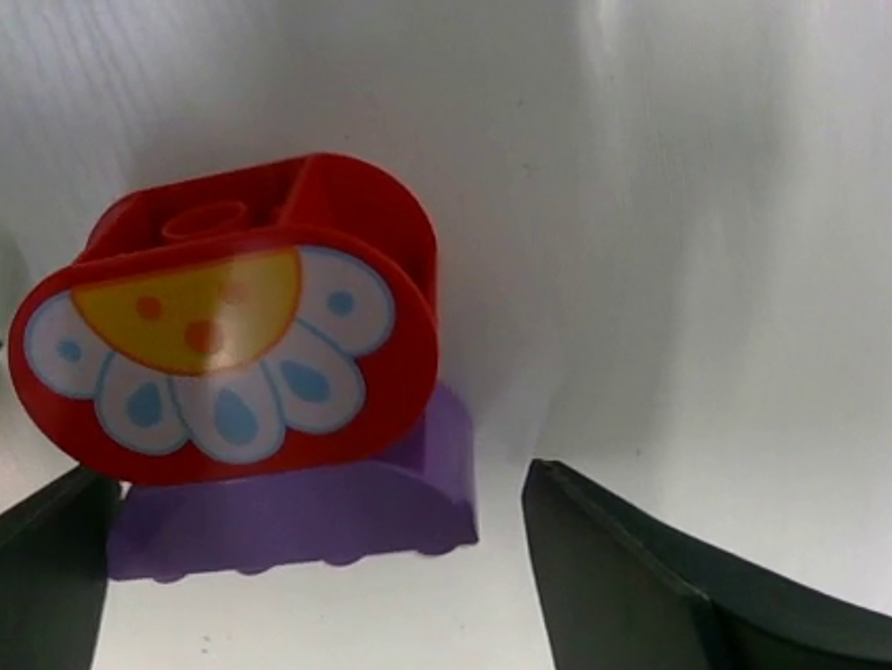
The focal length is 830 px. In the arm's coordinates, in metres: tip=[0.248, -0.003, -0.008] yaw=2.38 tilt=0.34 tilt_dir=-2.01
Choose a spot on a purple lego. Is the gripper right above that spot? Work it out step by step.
Purple lego: at (405, 499)
Spot straight below the gripper: (318, 481)
Error right in the picture ≈ 0.015 m
Error up in the picture ≈ 0.013 m, after correcting for the viewing angle (in raw pixels, the point is below the landing spot)
Picture right, in the arm's axes = (cos(yaw), sin(yaw)) = (cos(2.38), sin(2.38)) = (-0.724, 0.690)
Picture up, in the arm's axes = (-sin(yaw), cos(yaw)) = (-0.690, -0.724)
Move = error right · picture right + error up · picture up = 0.015 · (-0.724, 0.690) + 0.013 · (-0.690, -0.724) = (-0.020, 0.001) m
New position = tip + move = (0.248, -0.003) + (-0.020, 0.001) = (0.228, -0.002) m
Length of the move = √((-0.020)² + 0.001²) = 0.02002 m
Lined up (within 0.02 m)? 0.02002 ≥ 0.02, so no
